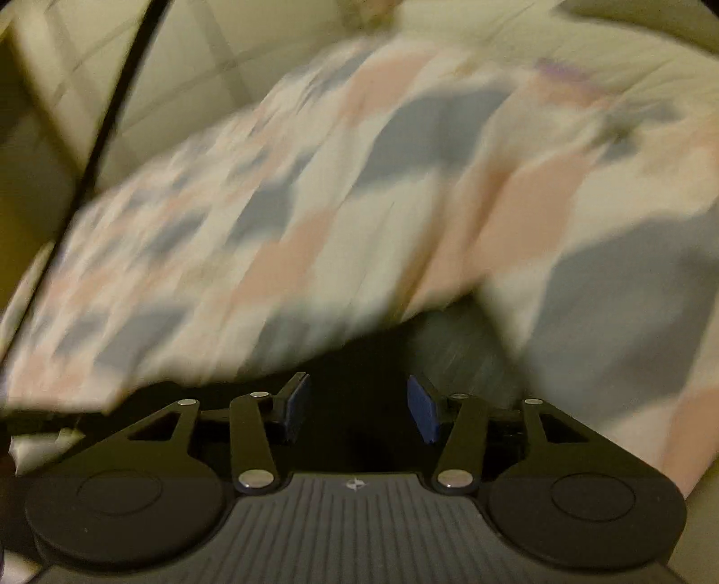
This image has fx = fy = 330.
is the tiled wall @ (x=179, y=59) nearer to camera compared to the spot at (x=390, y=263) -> no
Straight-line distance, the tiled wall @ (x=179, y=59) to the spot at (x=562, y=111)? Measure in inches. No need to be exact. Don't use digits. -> ninety-one inches
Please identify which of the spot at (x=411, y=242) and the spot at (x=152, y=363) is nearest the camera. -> the spot at (x=411, y=242)
